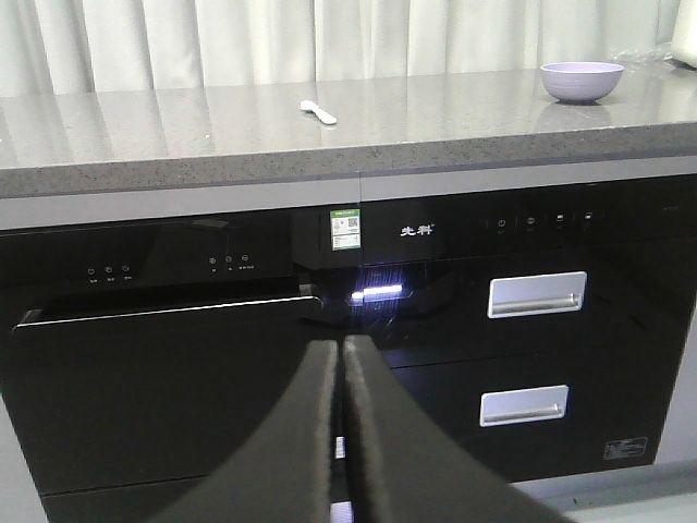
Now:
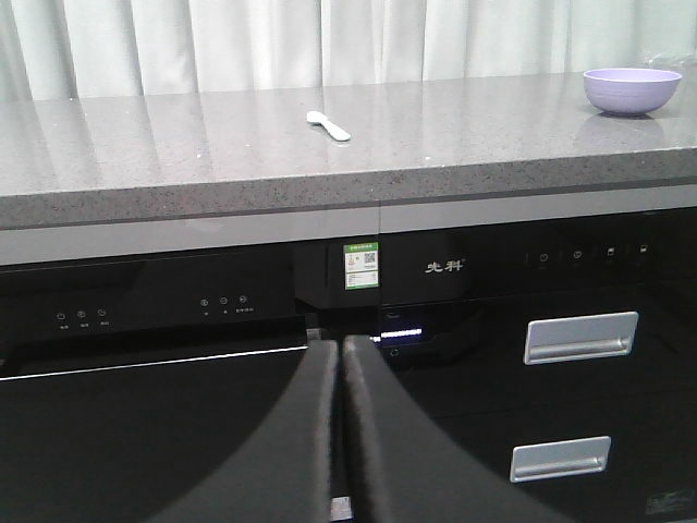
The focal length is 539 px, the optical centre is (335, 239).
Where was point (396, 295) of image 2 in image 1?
[376, 256]
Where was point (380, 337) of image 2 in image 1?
[363, 293]
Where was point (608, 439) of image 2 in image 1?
[565, 388]
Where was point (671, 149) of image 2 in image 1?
[605, 128]
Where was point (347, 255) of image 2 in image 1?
[333, 220]
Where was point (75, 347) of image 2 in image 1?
[103, 298]
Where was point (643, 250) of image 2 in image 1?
[587, 216]
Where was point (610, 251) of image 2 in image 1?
[559, 217]
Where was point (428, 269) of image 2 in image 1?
[403, 233]
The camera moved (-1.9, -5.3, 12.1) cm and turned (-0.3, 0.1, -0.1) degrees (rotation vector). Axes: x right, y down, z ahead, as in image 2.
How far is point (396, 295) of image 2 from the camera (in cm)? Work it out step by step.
In image 1: (376, 256)
Lens distortion: small
Corrected for the turn = (376, 256) rotated by (0.3, -0.1, 0.1) degrees = (375, 253)
Disparity in y = 253 - 295 = -42 px
Pixels from centre = 253 - 239 = 14 px
Depth = (focal length * move down - pixels from centre * move ahead) / disparity = (539 * (-5.3) - 14 * 12.1) / (-42) = (-2856.7 - 169.4) / (-42) = -3026.1 / (-42) = 72.0 cm
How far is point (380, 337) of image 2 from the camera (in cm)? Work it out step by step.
In image 1: (363, 293)
Lens distortion: small
Corrected for the turn = (363, 293) rotated by (0.3, -0.1, 0.1) degrees = (362, 290)
Disparity in y = 290 - 337 = -47 px
Pixels from centre = 290 - 239 = 51 px
Depth = (focal length * move down - pixels from centre * move ahead) / disparity = (539 * (-5.3) - 51 * 12.1) / (-47) = (-2856.7 - 617.1) / (-47) = -3473.8 / (-47) = 73.9 cm
